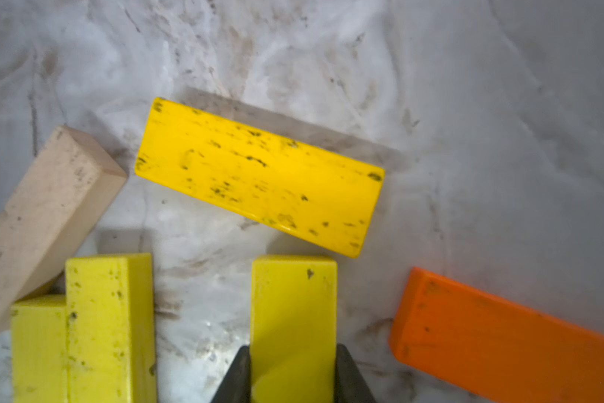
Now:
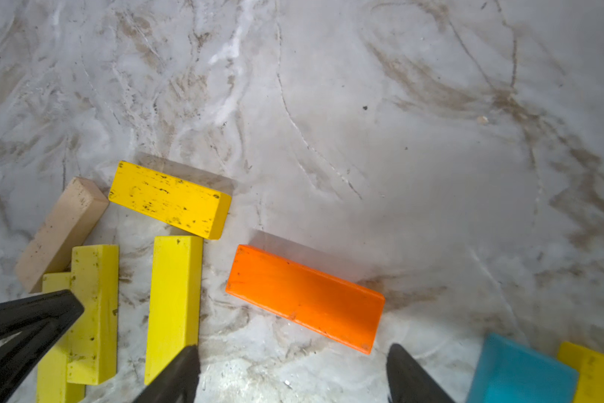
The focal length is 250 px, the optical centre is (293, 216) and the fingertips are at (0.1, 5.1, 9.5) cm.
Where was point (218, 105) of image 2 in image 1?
[346, 1]
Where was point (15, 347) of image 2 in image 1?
out of view
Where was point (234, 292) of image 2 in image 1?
[415, 362]
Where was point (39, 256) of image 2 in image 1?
out of view
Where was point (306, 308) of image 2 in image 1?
out of view
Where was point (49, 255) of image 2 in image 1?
[20, 271]
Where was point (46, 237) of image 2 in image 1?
[11, 238]
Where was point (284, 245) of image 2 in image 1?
[487, 271]
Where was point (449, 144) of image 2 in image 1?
out of view
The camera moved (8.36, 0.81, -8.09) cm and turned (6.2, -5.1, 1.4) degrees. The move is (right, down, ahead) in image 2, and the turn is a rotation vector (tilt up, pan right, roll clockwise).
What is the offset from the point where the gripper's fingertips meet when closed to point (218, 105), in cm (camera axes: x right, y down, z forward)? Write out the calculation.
In image 1: (346, 1)
Lens distortion: small
Corrected for the turn = (346, 1) rotated by (-6.2, 5.1, -1.4) degrees = (360, 39)
Shift in x = 360 - 218 = 142 px
Pixels from centre = 360 - 293 = 67 px
Depth = (focal length * move right - pixels from centre * move ahead) / shift = (250 * 8.36 - 67 * (-8.09)) / 142 = (2090 - (-542.03)) / 142 = 2632.03 / 142 = 18.5 cm
Right of the camera: about -5.5 cm
Down from the camera: about -7.7 cm
Offset = (right, down, depth) - fingertips = (-5.5, -7.7, 18.5) - (0.1, 5.1, 9.5) = (-5.6, -12.8, 9.0) cm
Between the fingers? no
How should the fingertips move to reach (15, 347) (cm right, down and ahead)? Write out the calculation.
In image 1: out of view, so can't triangulate
Estimated depth: about 15.0 cm
Right of the camera: about -16.7 cm
Down from the camera: about 7.3 cm
Offset = (right, down, depth) - fingertips = (-16.7, 7.3, 15.0) - (0.1, 5.1, 9.5) = (-16.8, 2.2, 5.5) cm
Between the fingers? no
